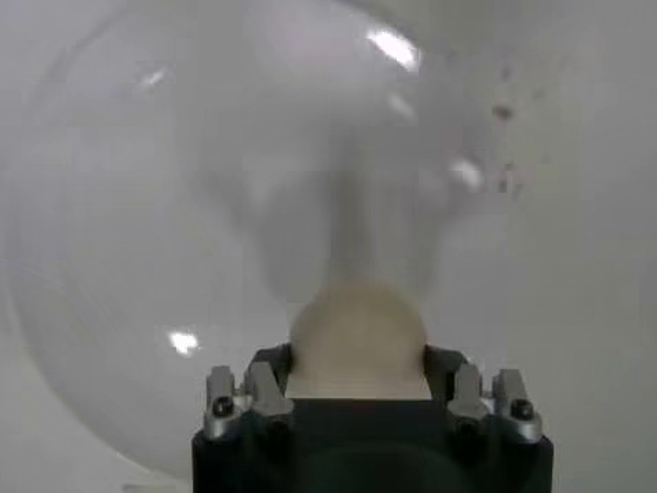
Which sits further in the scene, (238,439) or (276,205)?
(276,205)

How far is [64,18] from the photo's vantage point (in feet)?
0.942

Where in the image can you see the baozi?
[357,339]

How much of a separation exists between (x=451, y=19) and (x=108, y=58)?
0.760ft

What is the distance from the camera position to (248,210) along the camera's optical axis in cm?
30.3

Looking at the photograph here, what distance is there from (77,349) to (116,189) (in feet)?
0.343

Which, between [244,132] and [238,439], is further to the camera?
[244,132]

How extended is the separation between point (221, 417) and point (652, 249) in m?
0.362

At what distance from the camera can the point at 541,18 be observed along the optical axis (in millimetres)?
332

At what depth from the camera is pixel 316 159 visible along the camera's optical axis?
1.008ft

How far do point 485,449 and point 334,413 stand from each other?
49mm

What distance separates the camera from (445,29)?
0.322 m

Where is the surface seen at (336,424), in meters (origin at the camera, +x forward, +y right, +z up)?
(0.146, 0.003, -0.058)

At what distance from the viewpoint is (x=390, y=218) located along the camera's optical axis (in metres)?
0.317

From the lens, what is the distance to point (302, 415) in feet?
0.497

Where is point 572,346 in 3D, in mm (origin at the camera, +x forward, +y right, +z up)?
(342, 188, -77)

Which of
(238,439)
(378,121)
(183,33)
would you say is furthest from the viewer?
(378,121)

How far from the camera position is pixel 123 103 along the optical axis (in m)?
0.280
